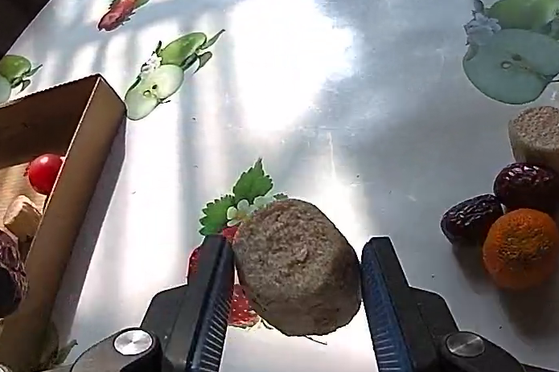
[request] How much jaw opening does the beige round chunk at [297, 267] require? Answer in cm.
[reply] roughly 2.7 cm
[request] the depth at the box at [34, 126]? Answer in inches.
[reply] 16.1 in from the camera.
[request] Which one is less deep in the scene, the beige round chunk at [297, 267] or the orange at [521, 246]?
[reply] The beige round chunk is in front.
